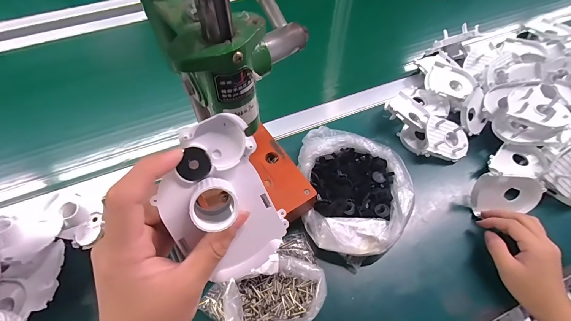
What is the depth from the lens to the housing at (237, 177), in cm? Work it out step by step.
Opposite edges: (183, 128), (249, 273)
True size across the view ≈ 9.8 cm
Size in pixels = √((249 - 183)² + (273 - 128)²) = 159 px
Focal length ≈ 280 px
Distance = focal length × true size / size in pixels = 280 × 9.8 / 159 = 17.3 cm
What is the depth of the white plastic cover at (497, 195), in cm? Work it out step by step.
Opposite edges: (471, 195), (546, 190)
True size across the view ≈ 10.4 cm
Size in pixels = √((546 - 471)² + (195 - 190)²) = 75 px
Distance = focal length × true size / size in pixels = 280 × 10.4 / 75 = 38.8 cm
